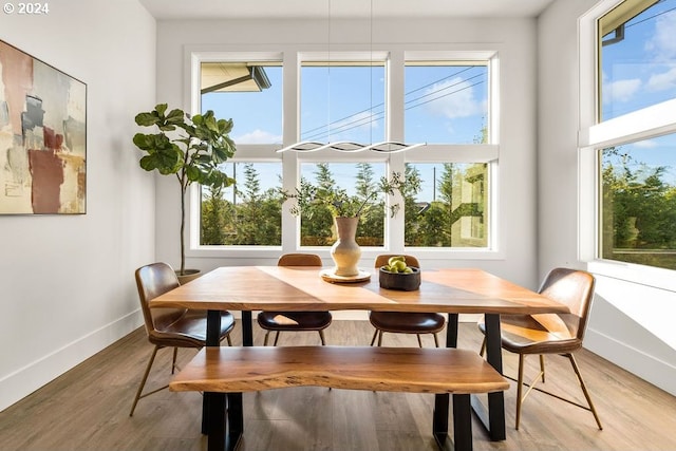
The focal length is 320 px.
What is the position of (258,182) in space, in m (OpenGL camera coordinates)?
(-0.97, 0.53, -3.92)

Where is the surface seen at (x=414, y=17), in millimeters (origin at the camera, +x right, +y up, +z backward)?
(879, 2388, -3713)

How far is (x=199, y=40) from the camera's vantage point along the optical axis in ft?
12.4

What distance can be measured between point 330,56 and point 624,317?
3.87 meters

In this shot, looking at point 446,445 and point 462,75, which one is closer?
point 446,445

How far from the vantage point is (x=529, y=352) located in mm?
1787

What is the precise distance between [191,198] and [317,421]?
294 centimetres

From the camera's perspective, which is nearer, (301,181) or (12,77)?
(12,77)

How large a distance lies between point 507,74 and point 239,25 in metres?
3.16

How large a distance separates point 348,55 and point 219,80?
161cm

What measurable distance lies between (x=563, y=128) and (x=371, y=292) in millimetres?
2879

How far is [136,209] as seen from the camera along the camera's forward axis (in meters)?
3.42

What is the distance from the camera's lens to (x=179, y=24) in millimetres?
3775

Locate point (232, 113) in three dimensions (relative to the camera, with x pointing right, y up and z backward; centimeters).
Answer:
(-128, 137, -395)

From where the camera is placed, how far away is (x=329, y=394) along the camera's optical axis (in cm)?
219

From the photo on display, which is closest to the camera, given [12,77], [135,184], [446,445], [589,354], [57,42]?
[446,445]

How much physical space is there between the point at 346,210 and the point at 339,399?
1245mm

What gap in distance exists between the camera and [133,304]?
339 cm

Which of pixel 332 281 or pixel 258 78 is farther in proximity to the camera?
pixel 258 78

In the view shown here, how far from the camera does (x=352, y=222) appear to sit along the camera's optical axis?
210cm

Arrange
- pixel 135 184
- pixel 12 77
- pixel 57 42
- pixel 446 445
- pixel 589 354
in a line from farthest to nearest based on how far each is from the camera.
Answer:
1. pixel 135 184
2. pixel 589 354
3. pixel 57 42
4. pixel 12 77
5. pixel 446 445

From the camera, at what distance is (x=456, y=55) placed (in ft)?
12.6

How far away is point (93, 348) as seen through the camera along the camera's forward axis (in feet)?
9.12
